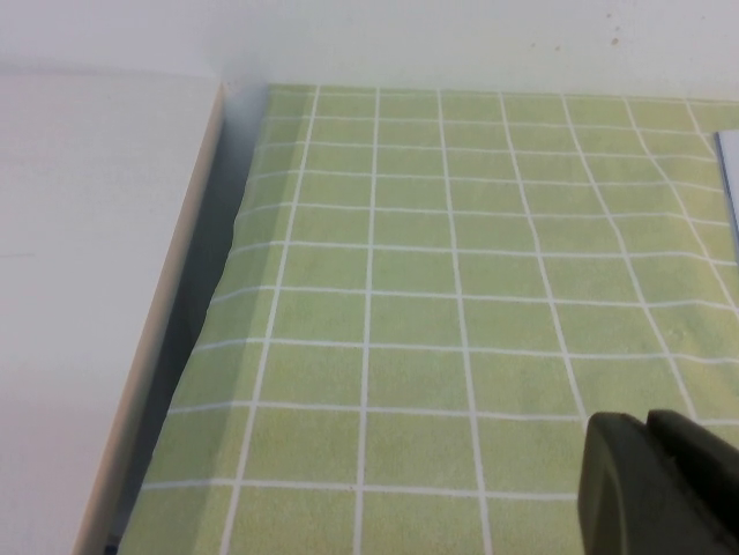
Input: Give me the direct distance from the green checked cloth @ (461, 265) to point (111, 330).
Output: Measured in 3D, the distance from the green checked cloth @ (461, 265) to point (111, 330) is 189 mm.
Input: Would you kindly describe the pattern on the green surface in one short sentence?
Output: It has a grid of thin white lines.
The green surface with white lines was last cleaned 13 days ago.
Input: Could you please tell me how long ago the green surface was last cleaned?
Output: 13 days ago
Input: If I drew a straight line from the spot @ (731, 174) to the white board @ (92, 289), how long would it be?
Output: As the crow flies, the spot @ (731, 174) to the white board @ (92, 289) is 412 mm.
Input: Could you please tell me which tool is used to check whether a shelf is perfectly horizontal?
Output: A spirit level
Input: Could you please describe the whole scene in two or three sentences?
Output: A green surface with white crossing lines fills most of the view. A pale flat panel with a brownish edge runs along the left side, and a sliver of a pale object shows at the right edge. Dark gripper fingers reach in from the bottom right corner.
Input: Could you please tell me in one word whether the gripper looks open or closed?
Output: Closed
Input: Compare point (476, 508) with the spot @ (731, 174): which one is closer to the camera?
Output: Of the two, point (476, 508) and the spot @ (731, 174), the one nearest the camera is point (476, 508).
